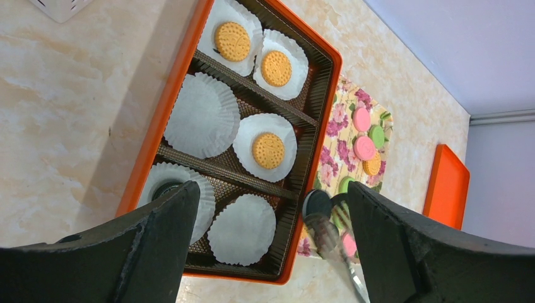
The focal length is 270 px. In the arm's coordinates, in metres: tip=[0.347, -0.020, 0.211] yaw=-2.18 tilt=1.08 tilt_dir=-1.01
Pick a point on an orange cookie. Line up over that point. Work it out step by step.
Orange cookie: pixel (276, 62)
Spot straight below the gripper: (169, 179)
Error right in the picture: about 0.132 m
Error up in the picture: about 0.159 m
Picture right, in the arm's axes = (cos(yaw), sin(yaw)) = (cos(-2.18), sin(-2.18)) = (-0.572, -0.820)
Picture up, in the arm's axes = (-sin(yaw), cos(yaw)) = (0.820, -0.572)
Move = error right * picture right + error up * picture up = 0.132 * (-0.572, -0.820) + 0.159 * (0.820, -0.572) = (0.055, -0.199) m
Target = tip + move = (0.347, -0.020) + (0.055, -0.199) = (0.402, -0.219) m
Length of the move = sqrt(0.055^2 + (-0.199)^2) = 0.206 m
Lined up already (within 0.02 m)? 0.206 >= 0.02, so no
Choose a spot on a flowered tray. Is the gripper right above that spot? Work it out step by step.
Flowered tray: pixel (340, 164)
Spot straight below the gripper: (169, 179)
Error right in the picture: about 0.284 m
Error up in the picture: about 0.023 m
Picture right, in the arm's axes = (cos(yaw), sin(yaw)) = (cos(-2.18), sin(-2.18)) = (-0.572, -0.820)
Picture up, in the arm's axes = (-sin(yaw), cos(yaw)) = (0.820, -0.572)
Move = error right * picture right + error up * picture up = 0.284 * (-0.572, -0.820) + 0.023 * (0.820, -0.572) = (-0.144, -0.246) m
Target = tip + move = (0.347, -0.020) + (-0.144, -0.246) = (0.203, -0.266) m
Length of the move = sqrt((-0.144)^2 + (-0.246)^2) = 0.285 m
Lined up (within 0.02 m)? 0.285 >= 0.02, so no
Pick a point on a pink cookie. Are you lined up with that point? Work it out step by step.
Pink cookie: pixel (361, 116)
Spot straight below the gripper: (169, 179)
Error right in the picture: about 0.332 m
Error up in the picture: about 0.111 m
Picture right, in the arm's axes = (cos(yaw), sin(yaw)) = (cos(-2.18), sin(-2.18)) = (-0.572, -0.820)
Picture up, in the arm's axes = (-sin(yaw), cos(yaw)) = (0.820, -0.572)
Move = error right * picture right + error up * picture up = 0.332 * (-0.572, -0.820) + 0.111 * (0.820, -0.572) = (-0.099, -0.336) m
Target = tip + move = (0.347, -0.020) + (-0.099, -0.336) = (0.248, -0.356) m
Length of the move = sqrt((-0.099)^2 + (-0.336)^2) = 0.350 m
Lined up (within 0.02 m)? 0.350 >= 0.02, so no
